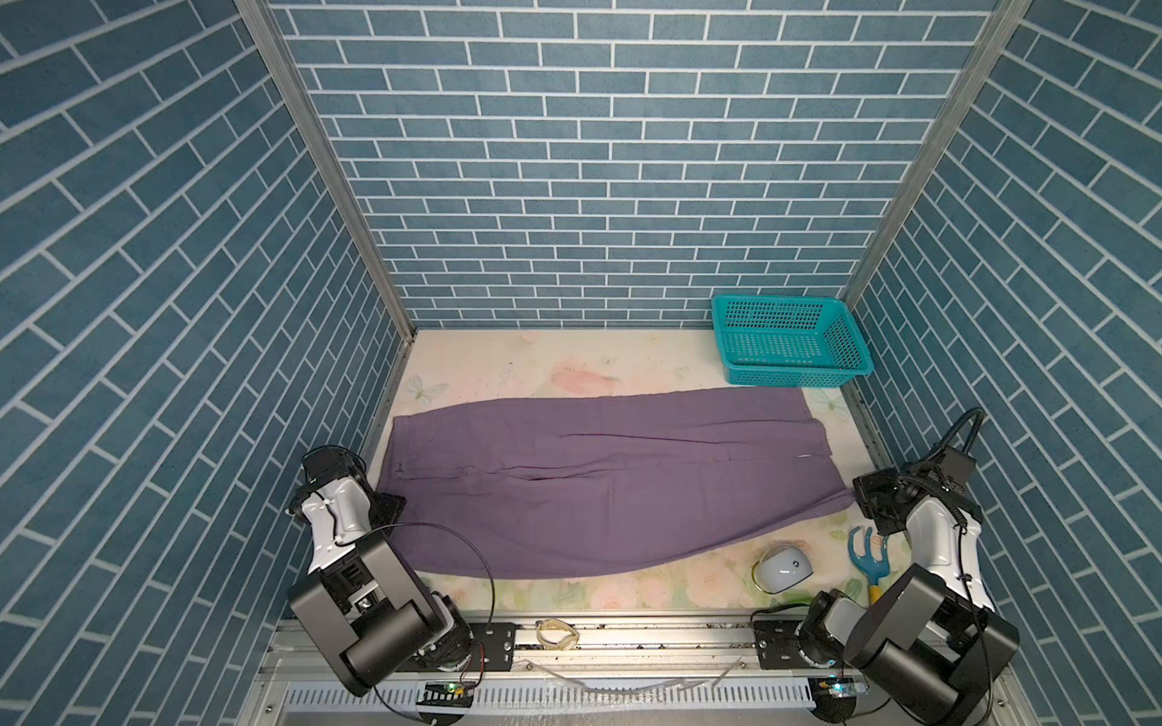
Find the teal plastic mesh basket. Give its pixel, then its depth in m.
(759, 340), 1.217 m
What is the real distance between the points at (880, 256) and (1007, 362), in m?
0.416
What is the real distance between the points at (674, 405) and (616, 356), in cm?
20.5
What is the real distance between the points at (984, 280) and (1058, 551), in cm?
44.2
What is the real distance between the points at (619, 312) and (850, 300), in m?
0.609
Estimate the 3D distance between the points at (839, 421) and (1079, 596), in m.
0.489
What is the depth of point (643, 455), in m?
0.978
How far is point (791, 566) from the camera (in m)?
0.750
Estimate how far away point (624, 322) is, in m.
1.261
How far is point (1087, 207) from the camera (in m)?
0.607
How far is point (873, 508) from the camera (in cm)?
75.2
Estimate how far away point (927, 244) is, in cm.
91.0
